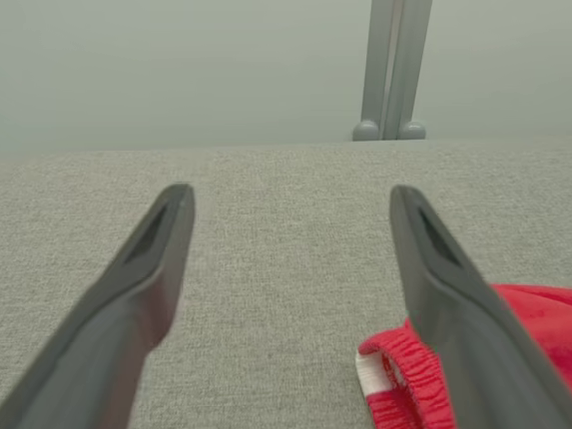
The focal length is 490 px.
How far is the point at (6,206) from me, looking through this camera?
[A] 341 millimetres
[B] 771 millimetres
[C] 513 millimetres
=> [A]
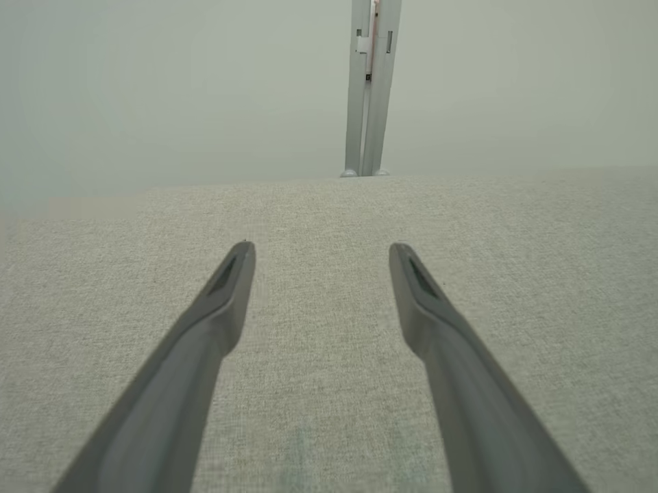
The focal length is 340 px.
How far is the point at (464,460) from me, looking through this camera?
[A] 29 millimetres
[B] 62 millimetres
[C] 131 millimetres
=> [B]
